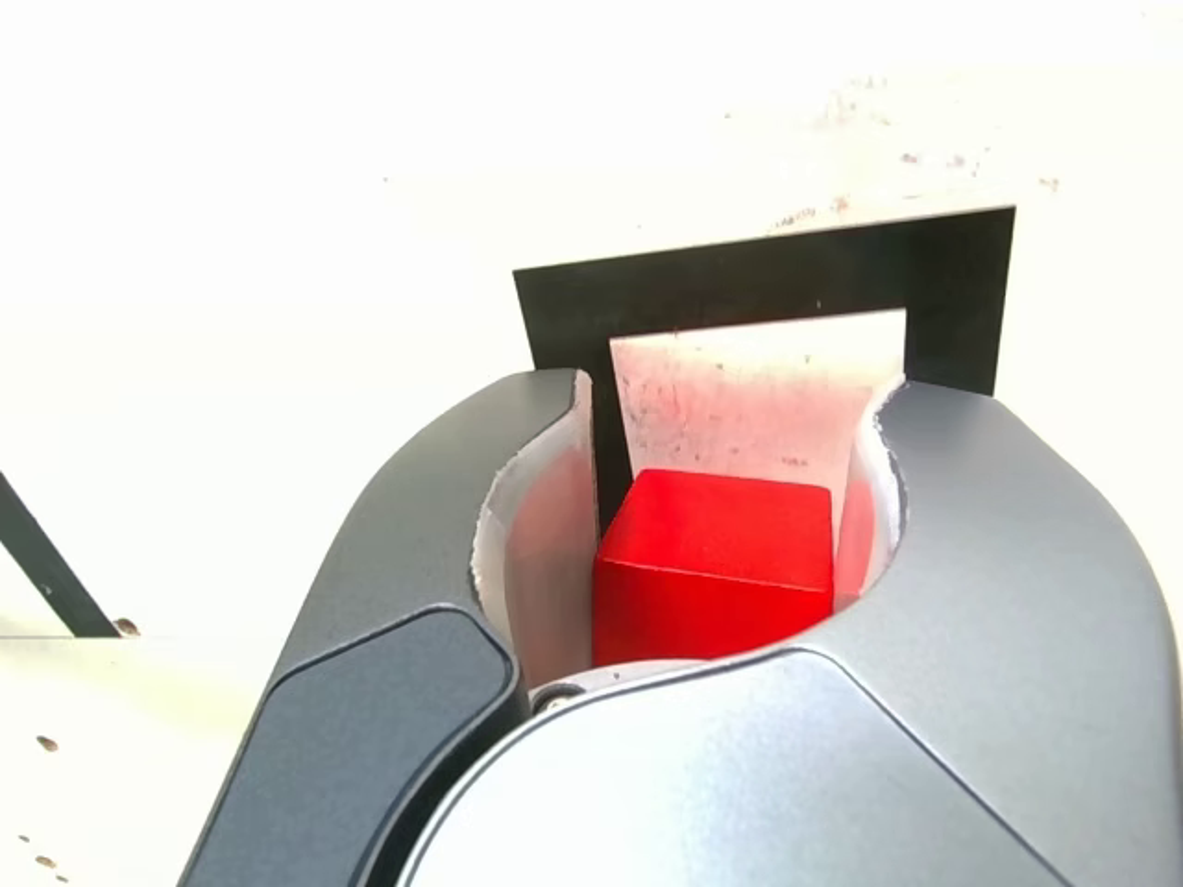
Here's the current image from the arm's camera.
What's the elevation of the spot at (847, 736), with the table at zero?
Relative to the table, the height of the spot at (847, 736) is 4.2 inches.

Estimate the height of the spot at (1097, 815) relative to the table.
The spot at (1097, 815) is 4.4 inches above the table.

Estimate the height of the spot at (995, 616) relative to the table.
The spot at (995, 616) is 3.7 inches above the table.

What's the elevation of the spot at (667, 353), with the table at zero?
Relative to the table, the height of the spot at (667, 353) is 0.0 inches.

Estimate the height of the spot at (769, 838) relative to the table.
Relative to the table, the height of the spot at (769, 838) is 4.6 inches.

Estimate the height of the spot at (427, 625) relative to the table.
Relative to the table, the height of the spot at (427, 625) is 3.8 inches.

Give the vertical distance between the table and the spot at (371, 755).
Relative to the table, the height of the spot at (371, 755) is 4.4 inches.

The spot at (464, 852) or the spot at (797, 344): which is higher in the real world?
The one that's higher is the spot at (464, 852).

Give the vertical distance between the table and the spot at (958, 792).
Measured up from the table, the spot at (958, 792) is at 4.4 inches.

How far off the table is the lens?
The camera is 5.7 inches above the table.

